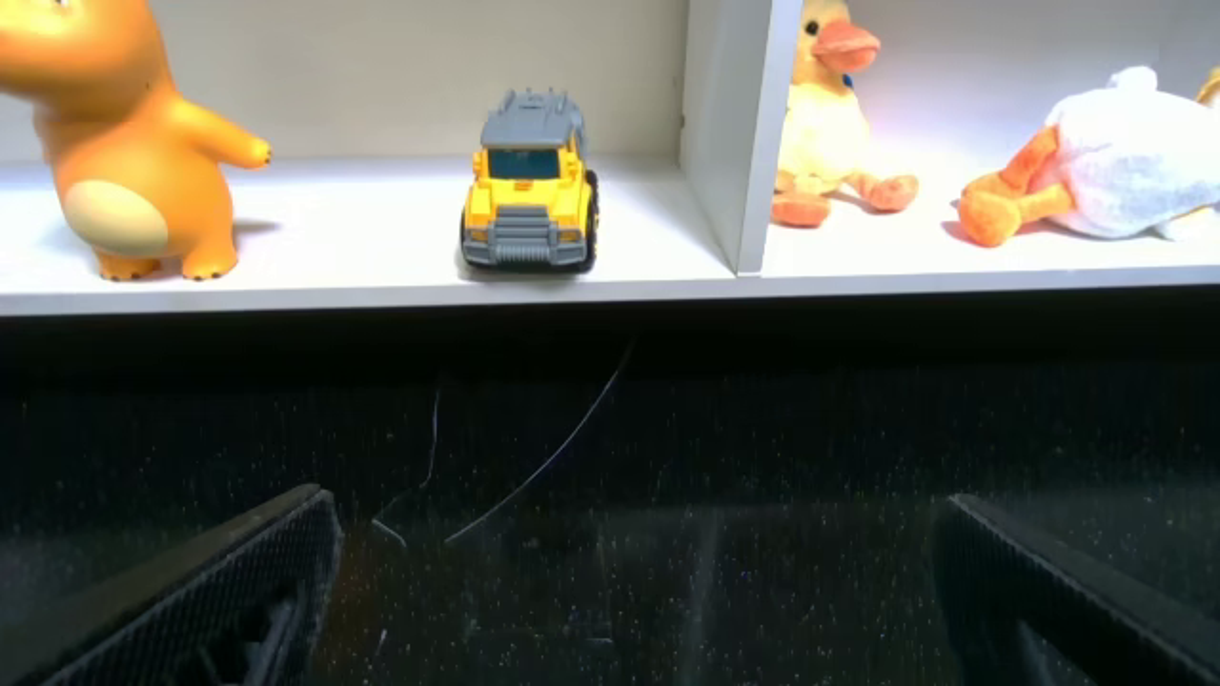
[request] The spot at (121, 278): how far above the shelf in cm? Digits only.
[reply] 0.0
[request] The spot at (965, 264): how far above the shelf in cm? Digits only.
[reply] 0.0
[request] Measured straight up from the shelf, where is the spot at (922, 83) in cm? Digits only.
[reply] 5.4
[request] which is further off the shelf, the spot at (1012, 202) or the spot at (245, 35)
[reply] spot at (245, 35)
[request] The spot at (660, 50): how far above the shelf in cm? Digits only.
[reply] 6.8
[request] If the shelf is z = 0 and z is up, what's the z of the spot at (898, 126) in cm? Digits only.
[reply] 2.7
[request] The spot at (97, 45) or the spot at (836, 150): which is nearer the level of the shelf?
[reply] spot at (836, 150)
